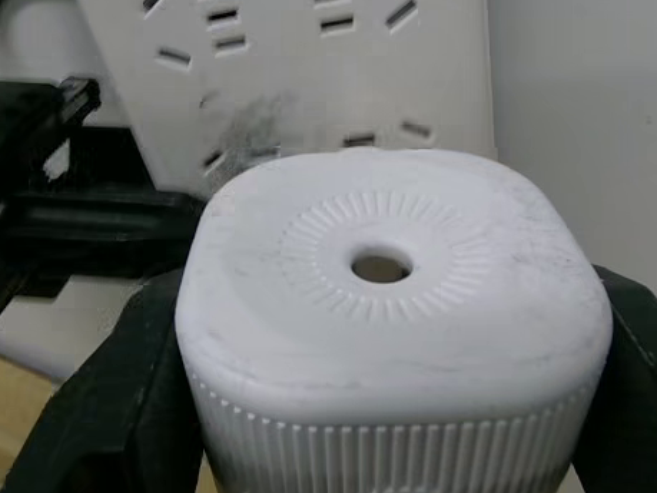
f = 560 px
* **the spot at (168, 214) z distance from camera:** 6 inches
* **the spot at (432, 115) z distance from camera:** 5 inches
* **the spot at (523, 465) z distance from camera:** 3 inches
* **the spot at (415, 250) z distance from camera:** 3 inches
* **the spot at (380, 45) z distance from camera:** 5 inches
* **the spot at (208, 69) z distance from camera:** 5 inches
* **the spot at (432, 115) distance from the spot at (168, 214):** 3 inches
